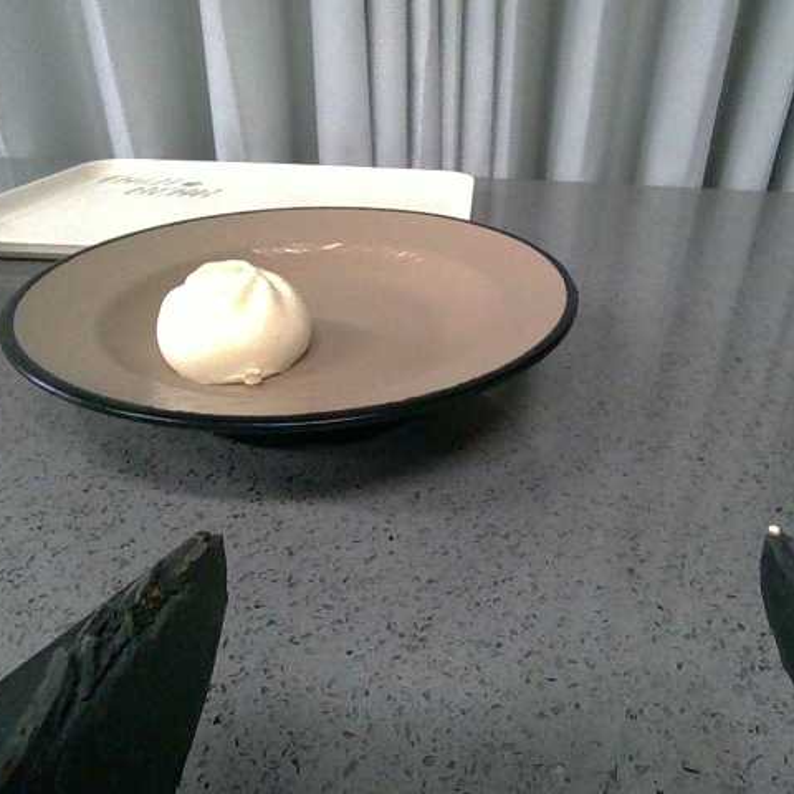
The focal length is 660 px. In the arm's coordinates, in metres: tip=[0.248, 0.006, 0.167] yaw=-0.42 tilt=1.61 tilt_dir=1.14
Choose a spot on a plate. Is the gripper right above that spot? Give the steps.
Plate: at (425, 290)
Going straight down, the gripper lands: below the picture
Error right in the picture ~ -0.008 m
Error up in the picture ~ 0.229 m
Picture right, in the arm's axes = (cos(yaw), sin(yaw)) = (cos(-0.42), sin(-0.42)) = (0.913, -0.408)
Picture up, in the arm's axes = (-sin(yaw), cos(yaw)) = (0.408, 0.913)
Move = error right * picture right + error up * picture up = -0.008 * (0.913, -0.408) + 0.229 * (0.408, 0.913) = (0.086, 0.212) m
New position = tip + move = (0.248, 0.006) + (0.086, 0.212) = (0.334, 0.218) m
Length of the move = sqrt(0.086**2 + 0.212**2) = 0.229 m
Lined up (within 0.02 m)? 0.229 >= 0.02, so no
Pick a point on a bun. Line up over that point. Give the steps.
Bun: at (234, 321)
Going straight down, the gripper lands: below the picture
Error right in the picture ~ -0.074 m
Error up in the picture ~ 0.140 m
Picture right, in the arm's axes = (cos(yaw), sin(yaw)) = (cos(-0.42), sin(-0.42)) = (0.913, -0.408)
Picture up, in the arm's axes = (-sin(yaw), cos(yaw)) = (0.408, 0.913)
Move = error right * picture right + error up * picture up = -0.074 * (0.913, -0.408) + 0.140 * (0.408, 0.913) = (-0.010, 0.158) m
New position = tip + move = (0.248, 0.006) + (-0.010, 0.158) = (0.238, 0.164) m
Length of the move = sqrt((-0.010)**2 + 0.158**2) = 0.158 m
Lined up to begin with (within 0.02 m)? 0.158 >= 0.02, so no
